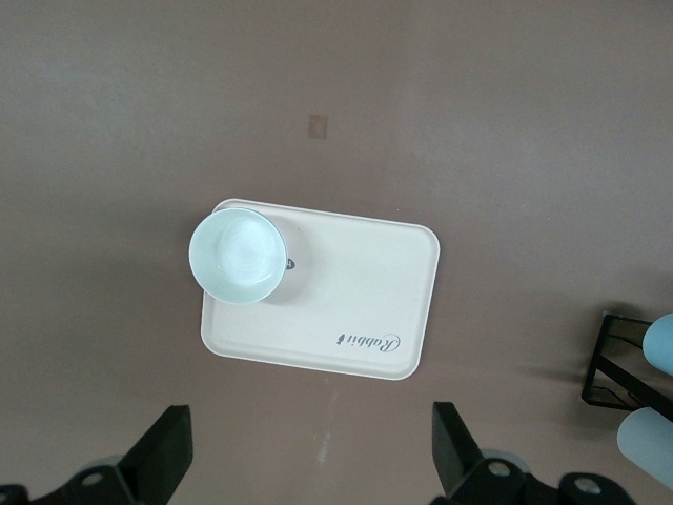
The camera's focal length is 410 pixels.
[INFO] gripper translation to the white bowl at (237, 246): left: 0.124 m, up: 0.043 m, forward: 0.373 m
[INFO] distance, fingertips to the tray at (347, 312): 0.404 m
